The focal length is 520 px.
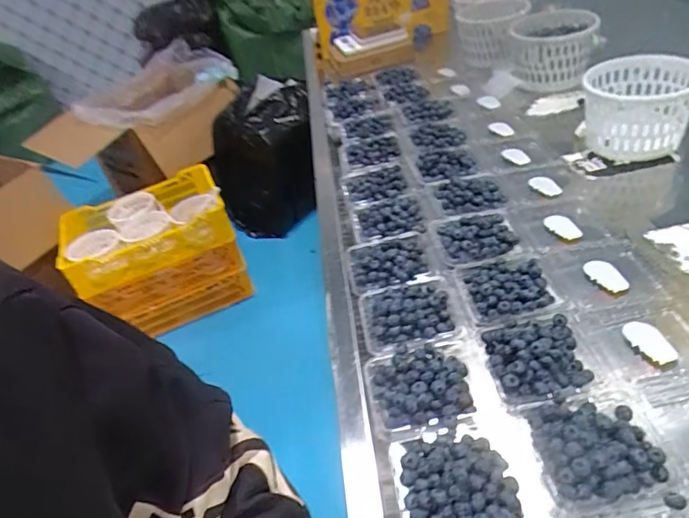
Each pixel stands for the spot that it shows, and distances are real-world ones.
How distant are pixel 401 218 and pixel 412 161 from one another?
20.2 centimetres

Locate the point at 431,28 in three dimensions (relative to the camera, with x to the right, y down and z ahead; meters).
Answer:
(0.323, -0.863, 1.958)

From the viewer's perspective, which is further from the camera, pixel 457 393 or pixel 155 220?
pixel 155 220

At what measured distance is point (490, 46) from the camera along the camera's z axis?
1457mm

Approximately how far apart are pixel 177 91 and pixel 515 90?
2018 mm

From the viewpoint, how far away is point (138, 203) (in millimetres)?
2158

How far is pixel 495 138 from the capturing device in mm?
1109

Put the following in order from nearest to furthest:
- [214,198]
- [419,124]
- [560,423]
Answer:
[560,423] < [419,124] < [214,198]

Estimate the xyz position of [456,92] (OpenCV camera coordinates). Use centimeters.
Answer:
(27.6, -41.4, 129.7)

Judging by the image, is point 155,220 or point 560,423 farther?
point 155,220

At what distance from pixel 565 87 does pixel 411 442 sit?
1027 millimetres

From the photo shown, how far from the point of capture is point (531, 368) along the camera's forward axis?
57.4 centimetres

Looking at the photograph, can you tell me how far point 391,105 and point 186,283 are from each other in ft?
4.117

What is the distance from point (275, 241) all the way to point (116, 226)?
2.374 feet

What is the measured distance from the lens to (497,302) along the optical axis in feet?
2.197

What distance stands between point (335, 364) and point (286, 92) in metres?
1.799

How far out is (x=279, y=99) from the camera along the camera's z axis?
2274mm

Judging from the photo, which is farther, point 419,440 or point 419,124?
point 419,124

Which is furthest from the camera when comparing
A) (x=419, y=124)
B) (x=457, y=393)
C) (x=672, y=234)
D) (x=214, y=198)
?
(x=214, y=198)

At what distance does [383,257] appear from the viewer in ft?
2.601

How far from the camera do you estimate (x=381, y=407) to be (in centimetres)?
59.3

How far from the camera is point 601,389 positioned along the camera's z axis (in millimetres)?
570

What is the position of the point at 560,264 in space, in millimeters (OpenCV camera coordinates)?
(313, 9, 761)
